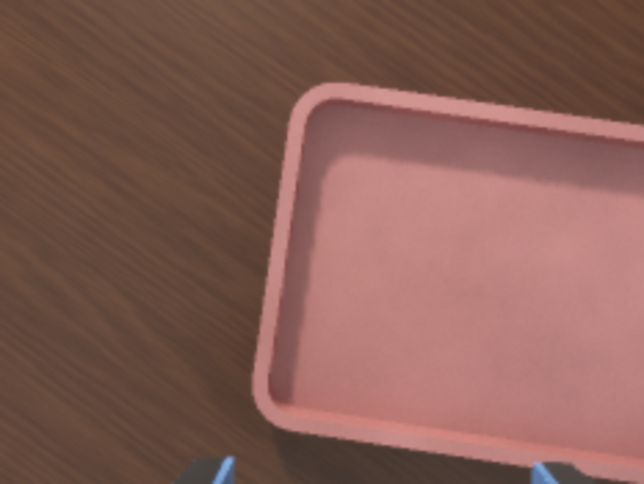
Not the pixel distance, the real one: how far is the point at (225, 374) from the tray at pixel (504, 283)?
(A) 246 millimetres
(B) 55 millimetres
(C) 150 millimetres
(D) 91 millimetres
D
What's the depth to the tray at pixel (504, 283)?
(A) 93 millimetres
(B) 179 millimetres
B
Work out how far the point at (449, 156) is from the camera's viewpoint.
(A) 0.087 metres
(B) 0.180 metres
B
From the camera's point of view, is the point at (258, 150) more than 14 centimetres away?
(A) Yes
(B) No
A
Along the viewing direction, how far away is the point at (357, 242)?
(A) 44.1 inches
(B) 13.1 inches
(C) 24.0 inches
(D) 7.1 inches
D
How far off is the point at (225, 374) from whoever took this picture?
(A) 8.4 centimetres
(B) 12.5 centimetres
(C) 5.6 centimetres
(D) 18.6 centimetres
D
